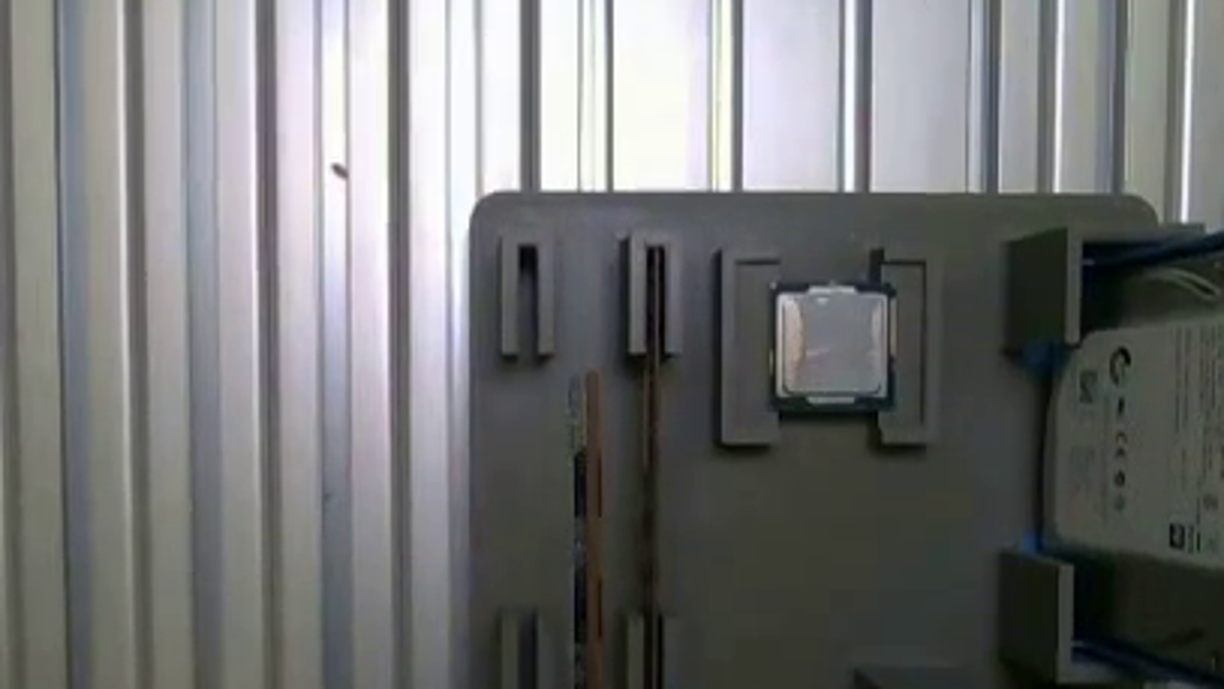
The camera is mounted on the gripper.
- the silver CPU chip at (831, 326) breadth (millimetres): 33
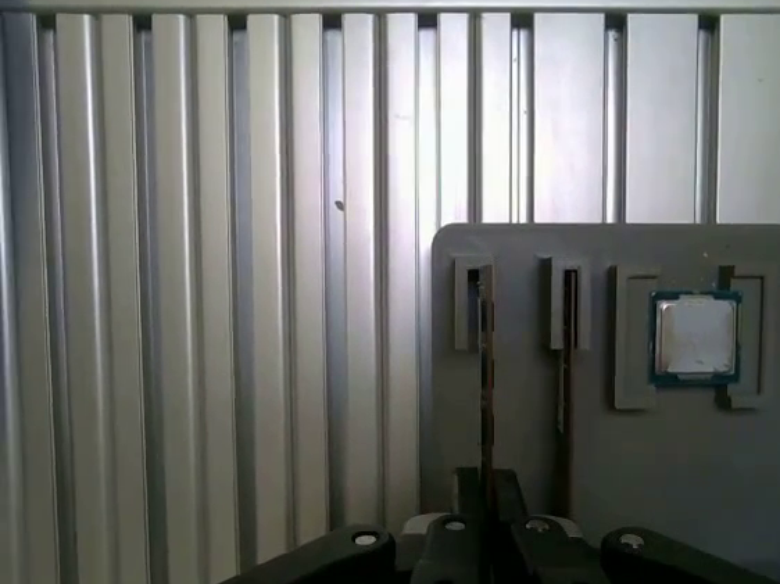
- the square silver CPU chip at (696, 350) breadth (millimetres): 34
